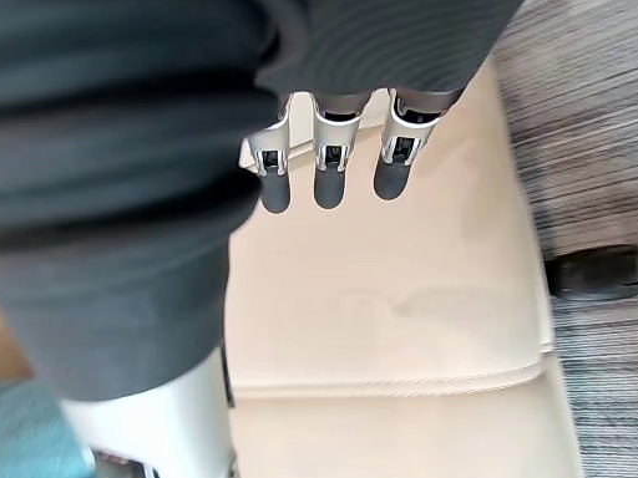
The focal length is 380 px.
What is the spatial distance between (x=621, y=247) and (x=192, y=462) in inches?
23.88

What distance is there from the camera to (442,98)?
114 millimetres

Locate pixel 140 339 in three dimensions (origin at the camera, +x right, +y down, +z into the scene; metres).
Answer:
(-0.030, 0.017, 0.062)

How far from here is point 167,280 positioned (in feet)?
0.196

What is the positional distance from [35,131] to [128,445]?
0.059m

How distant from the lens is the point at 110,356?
0.061 metres

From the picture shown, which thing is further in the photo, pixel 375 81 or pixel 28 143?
pixel 375 81

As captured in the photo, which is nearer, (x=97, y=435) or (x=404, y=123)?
(x=97, y=435)

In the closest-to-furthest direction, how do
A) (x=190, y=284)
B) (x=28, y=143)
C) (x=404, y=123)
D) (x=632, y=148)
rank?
1. (x=28, y=143)
2. (x=190, y=284)
3. (x=404, y=123)
4. (x=632, y=148)

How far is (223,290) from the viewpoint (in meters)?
0.073

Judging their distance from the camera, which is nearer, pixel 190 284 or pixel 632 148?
pixel 190 284

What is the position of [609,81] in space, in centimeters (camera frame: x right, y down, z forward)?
(38.9, -21.1, 52.1)

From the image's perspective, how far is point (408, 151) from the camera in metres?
0.156

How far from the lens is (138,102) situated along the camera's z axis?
1.84 inches

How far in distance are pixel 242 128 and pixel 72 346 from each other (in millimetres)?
45

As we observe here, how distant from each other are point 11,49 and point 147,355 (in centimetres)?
4.8

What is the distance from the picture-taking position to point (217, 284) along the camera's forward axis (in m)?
0.070

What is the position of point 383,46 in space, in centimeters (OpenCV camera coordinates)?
(1.3, -3.9, 7.6)

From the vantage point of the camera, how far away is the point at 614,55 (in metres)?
0.517

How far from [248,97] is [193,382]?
0.174 ft

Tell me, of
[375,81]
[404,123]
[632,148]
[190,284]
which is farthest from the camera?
[632,148]

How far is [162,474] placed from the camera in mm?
76
